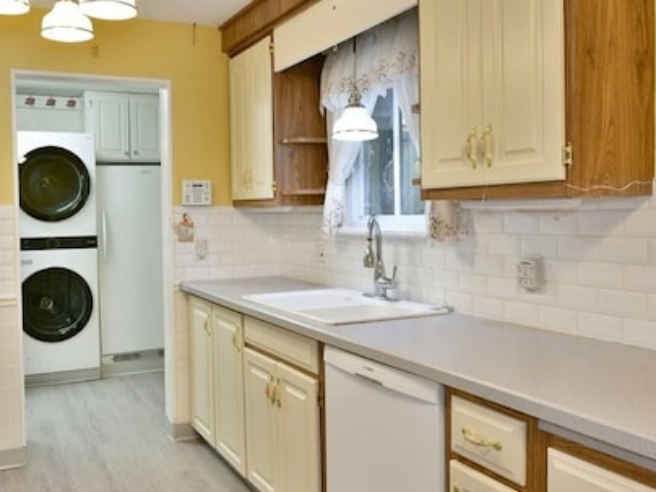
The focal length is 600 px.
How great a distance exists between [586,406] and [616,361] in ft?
1.32

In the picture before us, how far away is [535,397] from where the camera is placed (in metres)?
1.32

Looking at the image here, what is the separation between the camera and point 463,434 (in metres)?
1.54

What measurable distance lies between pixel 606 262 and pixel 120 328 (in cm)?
386

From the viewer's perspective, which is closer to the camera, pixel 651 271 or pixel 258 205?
pixel 651 271

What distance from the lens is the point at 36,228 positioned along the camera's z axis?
171 inches

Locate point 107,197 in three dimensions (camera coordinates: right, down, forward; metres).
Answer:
(-1.75, -0.39, 4.62)

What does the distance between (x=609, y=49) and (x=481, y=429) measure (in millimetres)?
996

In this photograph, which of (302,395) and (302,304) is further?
(302,304)

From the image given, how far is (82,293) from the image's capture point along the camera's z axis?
4511mm

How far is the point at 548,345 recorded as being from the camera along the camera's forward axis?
179 centimetres

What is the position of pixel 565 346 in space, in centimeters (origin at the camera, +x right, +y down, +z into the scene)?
(66, 28, 177)

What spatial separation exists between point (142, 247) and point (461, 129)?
3.49m

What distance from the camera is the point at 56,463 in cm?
315

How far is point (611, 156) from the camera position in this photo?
5.24 ft

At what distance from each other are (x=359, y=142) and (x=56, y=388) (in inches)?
122

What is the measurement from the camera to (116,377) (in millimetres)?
4721

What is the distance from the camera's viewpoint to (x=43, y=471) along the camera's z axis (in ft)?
10.00

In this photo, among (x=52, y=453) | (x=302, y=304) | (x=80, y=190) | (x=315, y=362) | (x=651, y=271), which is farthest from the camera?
(x=80, y=190)

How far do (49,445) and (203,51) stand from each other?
8.17 ft

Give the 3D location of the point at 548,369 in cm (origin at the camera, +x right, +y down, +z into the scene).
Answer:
(53, 30, 154)

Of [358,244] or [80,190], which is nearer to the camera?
[358,244]

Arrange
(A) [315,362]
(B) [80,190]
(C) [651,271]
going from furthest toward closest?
(B) [80,190]
(A) [315,362]
(C) [651,271]
